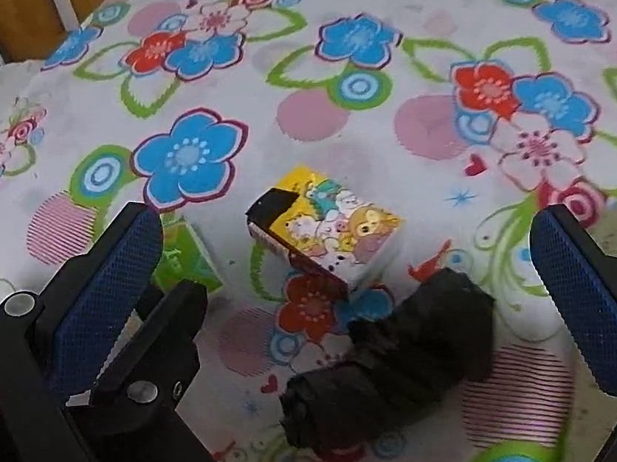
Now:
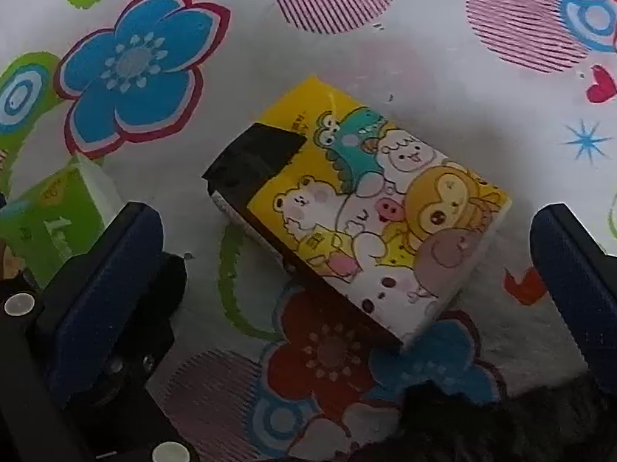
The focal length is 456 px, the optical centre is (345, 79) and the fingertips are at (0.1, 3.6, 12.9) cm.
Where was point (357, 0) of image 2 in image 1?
[327, 120]
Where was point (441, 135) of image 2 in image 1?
[373, 196]
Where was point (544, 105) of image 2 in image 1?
[435, 178]
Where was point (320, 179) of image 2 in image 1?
[307, 214]
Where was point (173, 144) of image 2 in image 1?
[220, 203]
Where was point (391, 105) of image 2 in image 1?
[345, 181]
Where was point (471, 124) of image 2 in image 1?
[390, 190]
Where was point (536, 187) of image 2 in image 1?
[427, 222]
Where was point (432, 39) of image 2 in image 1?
[370, 143]
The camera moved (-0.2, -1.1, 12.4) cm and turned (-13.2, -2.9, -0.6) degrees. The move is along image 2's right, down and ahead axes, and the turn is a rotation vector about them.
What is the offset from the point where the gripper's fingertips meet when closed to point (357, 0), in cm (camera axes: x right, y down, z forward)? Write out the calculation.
In image 1: (327, 120)
Lens distortion: too large to triangulate
Estimated depth ≈ 19.4 cm
Right of the camera = (x − centre x) × depth ÷ focal length = (357 − 345) × 19.4 ÷ 456 = 0.5 cm
Down from the camera = (y − centre y) × depth ÷ focal length = (0 − 79) × 19.4 ÷ 456 = -3.4 cm
From the fingertips = (right, down, depth) − fingertips = (0.5, -3.4, 19.4) − (0.1, 3.6, 12.9) = (0.4, -7.0, 6.5) cm
Would closing now pinch that exact spot? no
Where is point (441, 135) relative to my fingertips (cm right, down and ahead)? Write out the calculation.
In image 1: (373, 196)
Lens distortion: small
Corrected for the turn = (373, 196) rotated by (13.2, 2.9, 0.6) degrees = (394, 89)
Parallax in x = 394 − 441 = -47 px
Pixels from centre = 394 − 345 = 49 px
Depth = (focal length × move right − pixels from centre × move ahead) ÷ parallax = (456 × (-0.2) − 49 × 12.4) ÷ (-47) = (-91.2 − 607.6) ÷ (-47) = -698.8 ÷ (-47) = 14.9 cm
Right of the camera = (x − centre x) × depth ÷ focal length = (441 − 345) × 14.9 ÷ 456 = 3.1 cm
Down from the camera = (y − centre y) × depth ÷ focal length = (135 − 79) × 14.9 ÷ 456 = 1.8 cm
From the fingertips = (right, down, depth) − fingertips = (3.1, 1.8, 14.9) − (0.1, 3.6, 12.9) = (3.0, -1.8, 2.0) cm
Would closing now pinch that exact spot? no
